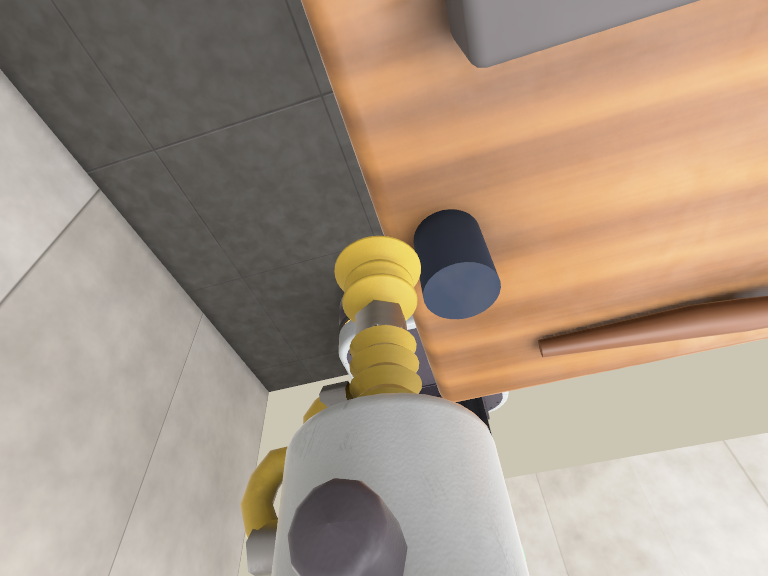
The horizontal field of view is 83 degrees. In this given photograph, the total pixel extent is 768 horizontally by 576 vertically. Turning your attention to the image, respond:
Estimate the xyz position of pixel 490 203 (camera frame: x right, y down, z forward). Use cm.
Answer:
(6.3, -5.0, 25.4)

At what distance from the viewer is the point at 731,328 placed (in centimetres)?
30.4

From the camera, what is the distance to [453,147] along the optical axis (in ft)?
0.753

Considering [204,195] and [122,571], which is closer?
[122,571]

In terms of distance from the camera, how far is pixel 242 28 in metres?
0.920

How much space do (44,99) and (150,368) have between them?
2.272ft

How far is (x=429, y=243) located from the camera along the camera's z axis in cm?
24.1

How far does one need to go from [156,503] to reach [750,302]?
124.9 centimetres

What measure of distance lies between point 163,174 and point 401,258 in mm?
1205

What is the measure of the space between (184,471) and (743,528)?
248.9cm

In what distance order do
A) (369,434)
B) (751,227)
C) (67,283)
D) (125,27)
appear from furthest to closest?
(67,283), (125,27), (751,227), (369,434)

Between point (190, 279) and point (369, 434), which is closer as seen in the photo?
point (369, 434)

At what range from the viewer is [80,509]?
0.880 metres

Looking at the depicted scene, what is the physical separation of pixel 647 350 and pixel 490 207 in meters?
0.211

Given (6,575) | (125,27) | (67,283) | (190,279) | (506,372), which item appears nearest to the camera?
(506,372)

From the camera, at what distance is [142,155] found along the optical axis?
109.4 cm

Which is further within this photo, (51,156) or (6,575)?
(51,156)

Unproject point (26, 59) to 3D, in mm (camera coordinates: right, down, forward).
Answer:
(-777, -497, 937)

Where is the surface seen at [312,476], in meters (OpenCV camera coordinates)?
(-0.011, 0.029, 0.065)

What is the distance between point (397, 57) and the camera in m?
0.199

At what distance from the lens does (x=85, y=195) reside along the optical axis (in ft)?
3.593

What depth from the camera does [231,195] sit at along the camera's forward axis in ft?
3.882

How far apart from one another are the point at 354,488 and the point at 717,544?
2.787 metres
